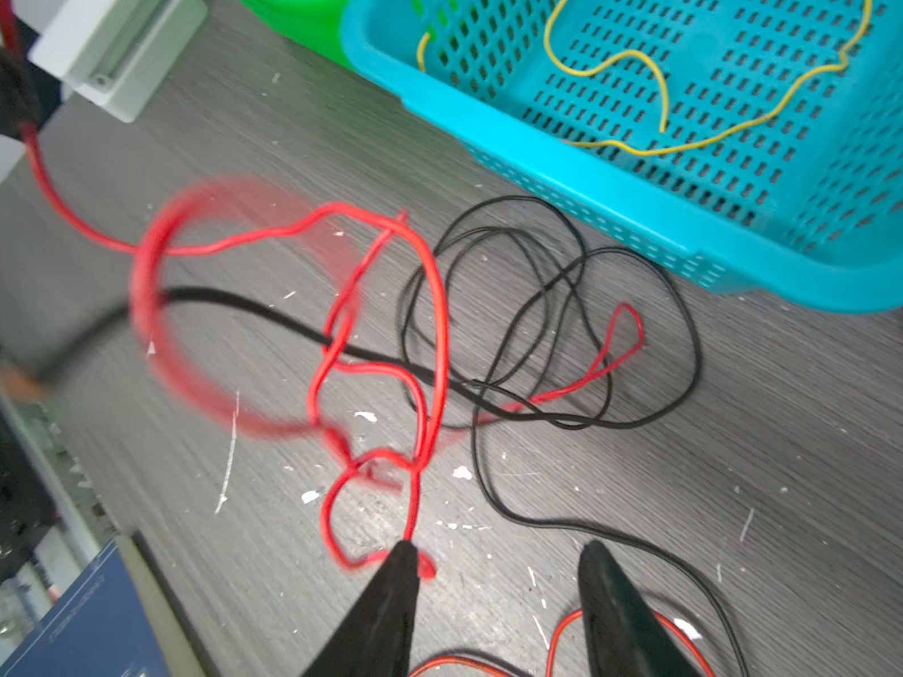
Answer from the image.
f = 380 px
how far is the blue basket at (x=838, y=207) in front of gripper along the direction its pointing

10.6 cm

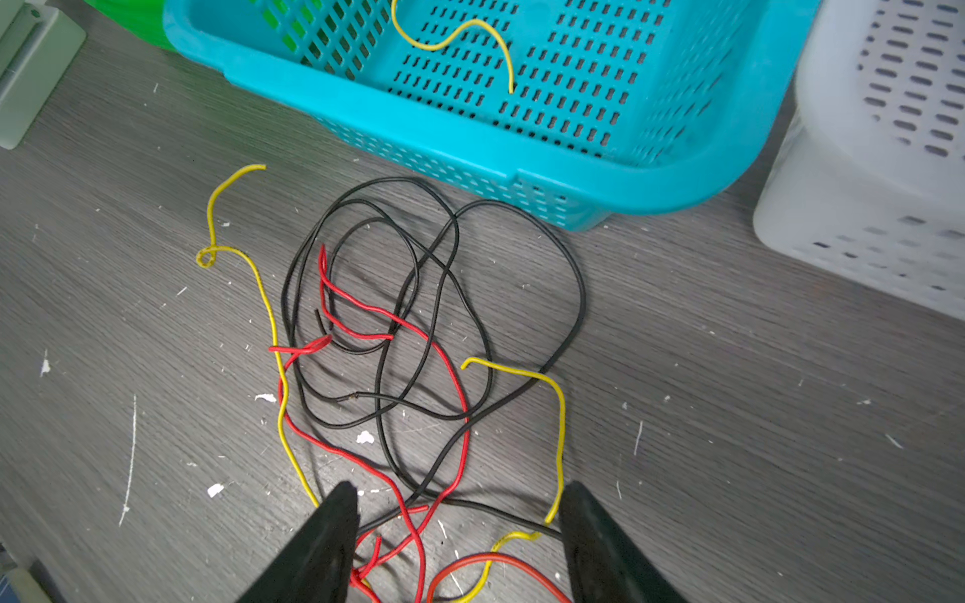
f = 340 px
how far is the blue basket at (x=631, y=124) in front of gripper along the direction its pointing

16.6 cm

